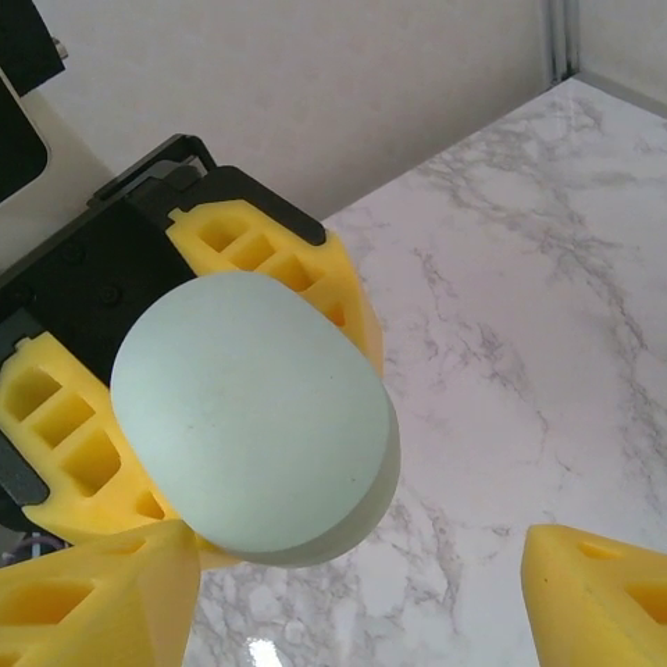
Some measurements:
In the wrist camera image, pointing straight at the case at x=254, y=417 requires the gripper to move up.
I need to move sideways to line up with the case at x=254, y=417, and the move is 0.6 inches to the left.
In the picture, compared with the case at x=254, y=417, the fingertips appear lower.
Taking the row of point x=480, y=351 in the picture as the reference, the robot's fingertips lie below it.
